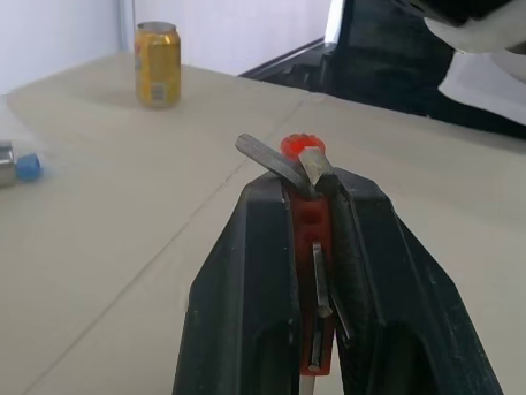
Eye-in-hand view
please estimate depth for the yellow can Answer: 61.8 cm.
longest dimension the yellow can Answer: 12.0 cm.
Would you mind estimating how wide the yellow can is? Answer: 6.2 cm.
